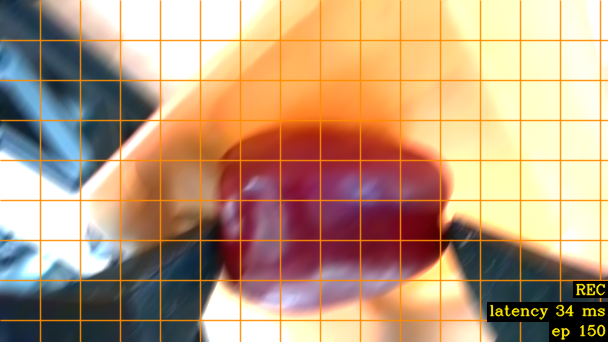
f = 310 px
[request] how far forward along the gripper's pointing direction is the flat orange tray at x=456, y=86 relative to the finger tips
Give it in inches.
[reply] 1.4
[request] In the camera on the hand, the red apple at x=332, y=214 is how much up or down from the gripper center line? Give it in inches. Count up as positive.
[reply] 0.5
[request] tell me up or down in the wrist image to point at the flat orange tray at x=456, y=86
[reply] up
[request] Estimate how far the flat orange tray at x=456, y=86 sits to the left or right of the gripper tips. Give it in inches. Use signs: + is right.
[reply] 2.1
